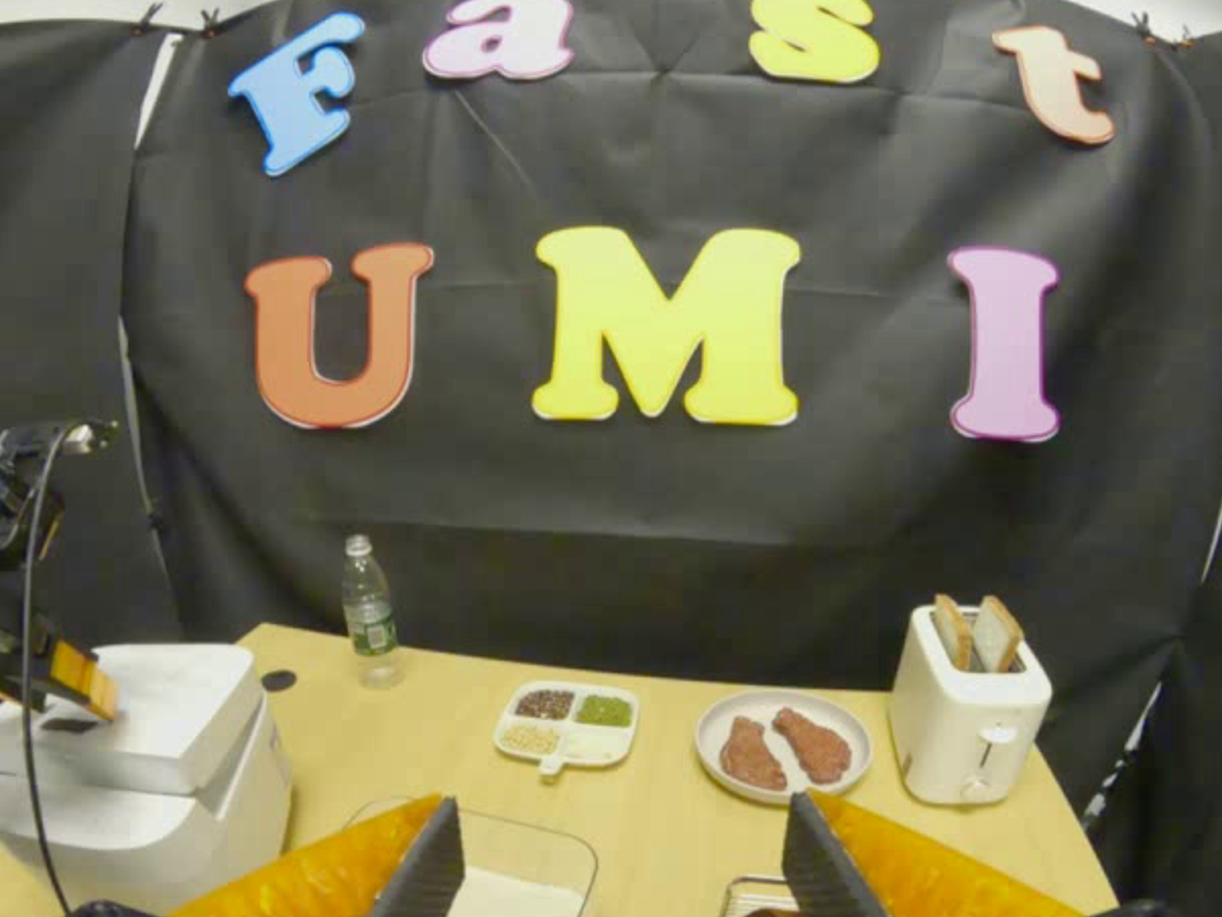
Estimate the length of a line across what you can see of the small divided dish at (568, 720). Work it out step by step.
Real span ≈ 16.2 cm
Edge pixels: (497, 722), (633, 737)
Apparent span = sqrt((633 - 497)^2 + (737 - 722)^2) = 137 px
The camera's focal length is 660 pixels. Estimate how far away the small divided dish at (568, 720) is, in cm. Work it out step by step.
Depth = focal length * real span / apparent span = 660 * 16.2 / 137 = 78.0 cm
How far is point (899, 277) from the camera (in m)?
0.783
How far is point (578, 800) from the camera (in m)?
0.630
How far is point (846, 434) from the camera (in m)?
0.849
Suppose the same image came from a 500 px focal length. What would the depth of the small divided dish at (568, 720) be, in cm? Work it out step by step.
Depth = focal length * real span / apparent span = 500 * 16.2 / 137 = 59.1 cm
